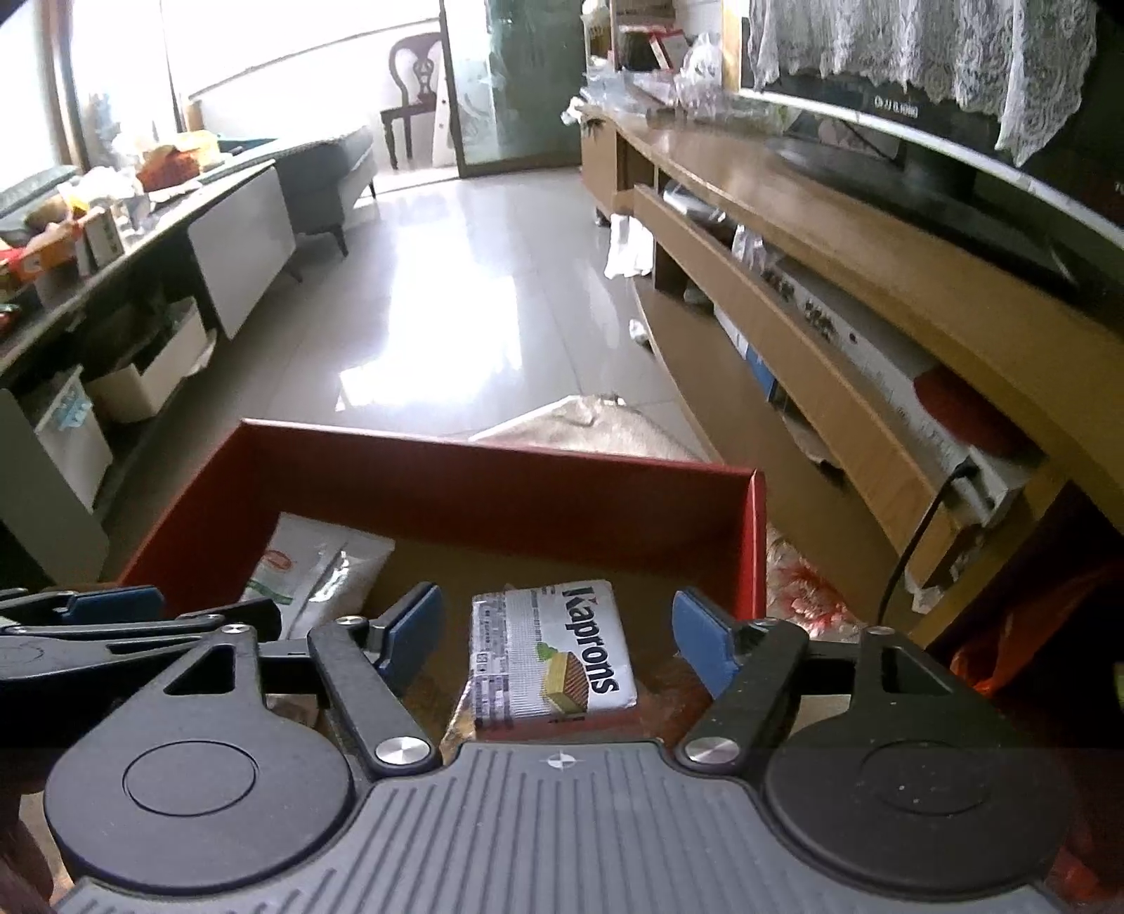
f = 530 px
- Tell me which of the white packet at 317,569 and the white printed wrapper at 548,649 sits nearer to the lens.
a. the white packet
b. the white printed wrapper
- b
- Set the gripper width for the white printed wrapper at 548,649: how wide is it?
a. 8 cm
b. 5 cm
- b
- What's the spatial distance between the white printed wrapper at 548,649 and the white packet at 317,569?
a. 17 cm
b. 12 cm
- b
